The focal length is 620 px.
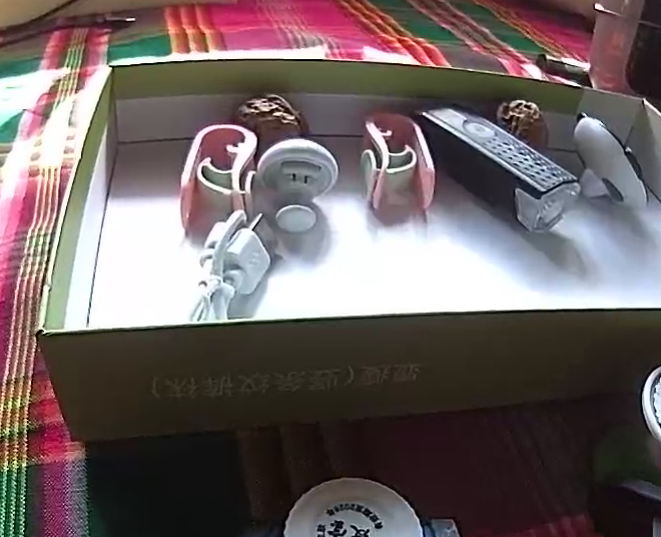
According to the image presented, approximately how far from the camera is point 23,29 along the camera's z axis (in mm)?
365

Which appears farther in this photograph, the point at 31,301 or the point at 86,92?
the point at 86,92

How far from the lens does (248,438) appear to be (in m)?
0.142

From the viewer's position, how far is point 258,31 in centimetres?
35.4

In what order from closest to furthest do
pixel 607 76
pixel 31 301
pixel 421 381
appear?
pixel 421 381, pixel 31 301, pixel 607 76

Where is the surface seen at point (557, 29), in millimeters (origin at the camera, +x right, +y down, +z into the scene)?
(194, -217, 491)

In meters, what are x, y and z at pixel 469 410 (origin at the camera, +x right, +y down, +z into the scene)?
(0.036, 0.036, 0.155)

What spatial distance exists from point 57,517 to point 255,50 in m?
0.275

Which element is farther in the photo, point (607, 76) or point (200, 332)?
point (607, 76)

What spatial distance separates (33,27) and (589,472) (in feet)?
1.349

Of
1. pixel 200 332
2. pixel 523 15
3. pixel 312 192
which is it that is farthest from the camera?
pixel 523 15

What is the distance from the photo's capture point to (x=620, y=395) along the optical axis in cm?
16.3

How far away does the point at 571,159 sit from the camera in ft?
0.898

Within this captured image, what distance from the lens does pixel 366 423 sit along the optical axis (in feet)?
0.487

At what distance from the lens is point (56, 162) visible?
227 millimetres

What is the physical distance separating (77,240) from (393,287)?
9.3cm

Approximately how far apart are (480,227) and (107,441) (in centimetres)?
14.6

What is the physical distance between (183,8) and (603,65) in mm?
273

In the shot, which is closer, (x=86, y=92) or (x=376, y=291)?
(x=376, y=291)

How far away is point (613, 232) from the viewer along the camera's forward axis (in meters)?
0.231

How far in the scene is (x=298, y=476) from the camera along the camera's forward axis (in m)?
0.136

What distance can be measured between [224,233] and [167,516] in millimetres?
78

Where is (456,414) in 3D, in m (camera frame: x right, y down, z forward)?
(0.033, 0.037, 0.154)
